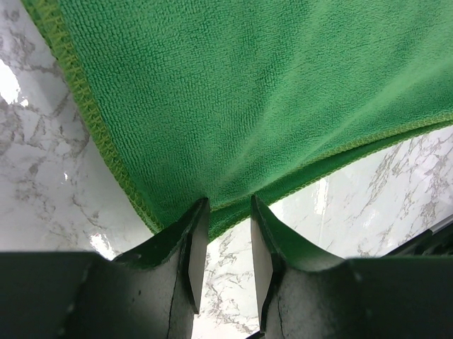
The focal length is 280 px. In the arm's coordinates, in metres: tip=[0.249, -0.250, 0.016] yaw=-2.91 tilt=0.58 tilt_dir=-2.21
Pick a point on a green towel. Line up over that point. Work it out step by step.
Green towel: at (222, 100)
Where the gripper would land: (224, 201)
Gap right in the picture ≈ 0.000 m
Gap up in the picture ≈ 0.056 m
Picture right, in the arm's axes = (cos(yaw), sin(yaw)) = (cos(-2.91), sin(-2.91)) = (-0.973, -0.230)
Picture up, in the arm's axes = (-sin(yaw), cos(yaw)) = (0.230, -0.973)
Move = gap right * picture right + gap up * picture up = 0.000 * (-0.973, -0.230) + 0.056 * (0.230, -0.973) = (0.013, -0.054) m
Goal = tip + move = (0.249, -0.250) + (0.013, -0.054) = (0.262, -0.304) m
Distance to move = sqrt(0.013^2 + (-0.054)^2) = 0.056 m
Lined up before the move (within 0.02 m)? 0.056 >= 0.02, so no
